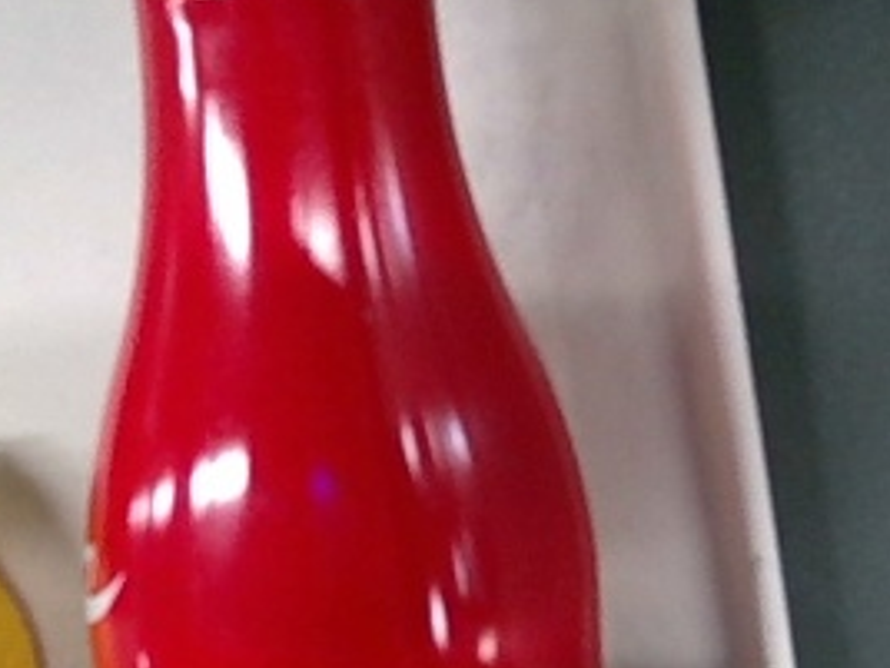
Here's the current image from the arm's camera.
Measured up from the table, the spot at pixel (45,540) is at 0 inches.
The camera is 7 inches above the table.
